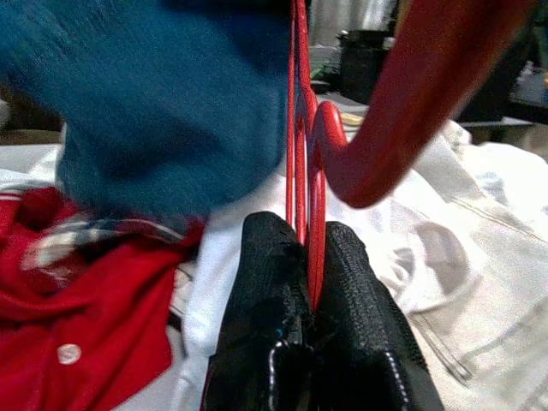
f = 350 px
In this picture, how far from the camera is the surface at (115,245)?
About 237 mm.
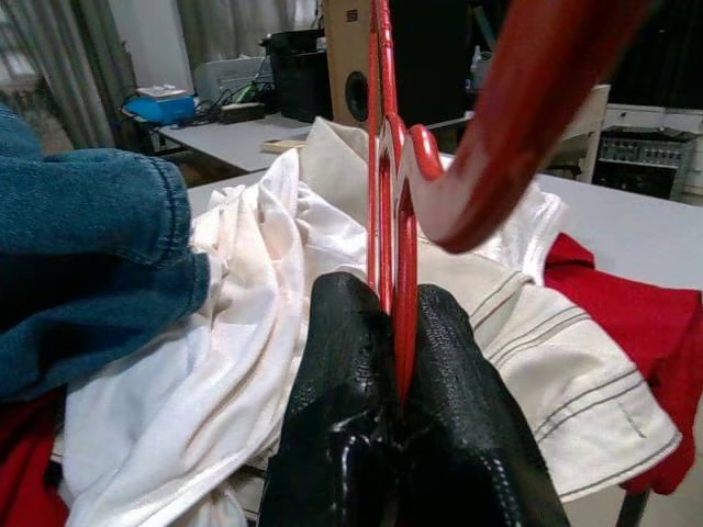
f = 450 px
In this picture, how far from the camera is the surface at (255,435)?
About 204 mm.
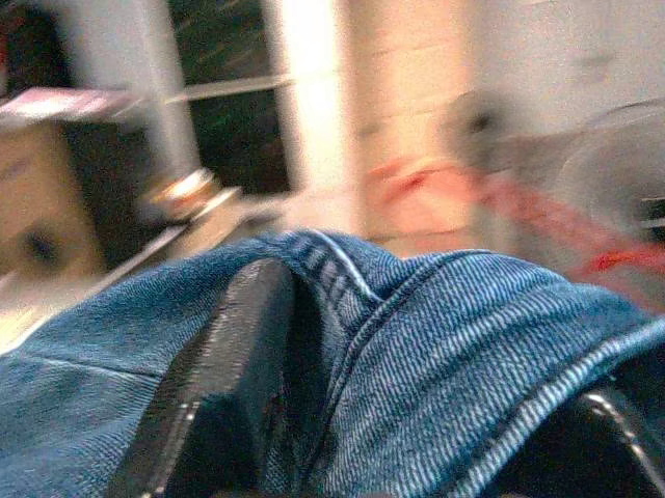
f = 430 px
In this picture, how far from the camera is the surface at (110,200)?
About 960 mm.
